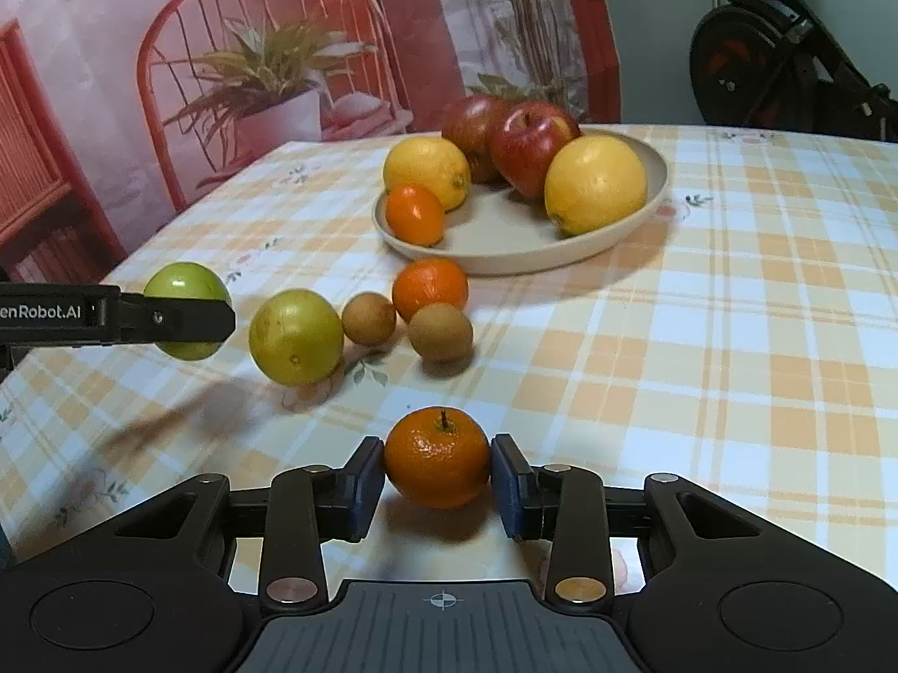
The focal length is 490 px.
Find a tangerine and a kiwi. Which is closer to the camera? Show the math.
Tangerine: at (435, 452), depth ≈ 12.8 cm
Kiwi: at (439, 330), depth ≈ 21.1 cm
Depths: 12.8 < 21.1
Closer to the camera: tangerine
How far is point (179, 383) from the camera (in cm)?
26.9
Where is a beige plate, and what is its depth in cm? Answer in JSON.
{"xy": [494, 235], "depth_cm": 29.6}
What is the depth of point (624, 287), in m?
0.233
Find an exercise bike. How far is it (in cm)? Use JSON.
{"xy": [768, 66], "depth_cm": 86.9}
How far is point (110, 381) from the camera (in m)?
0.296
